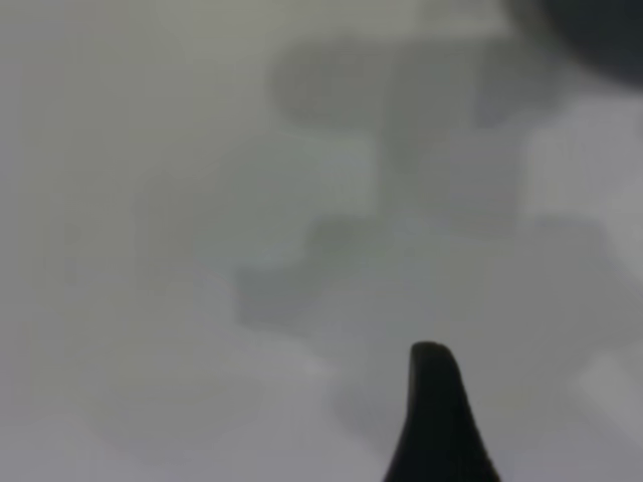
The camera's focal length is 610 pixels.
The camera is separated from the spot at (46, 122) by 24.8 cm.
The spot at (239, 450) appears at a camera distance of 28.0 cm.
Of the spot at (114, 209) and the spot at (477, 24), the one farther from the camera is the spot at (114, 209).
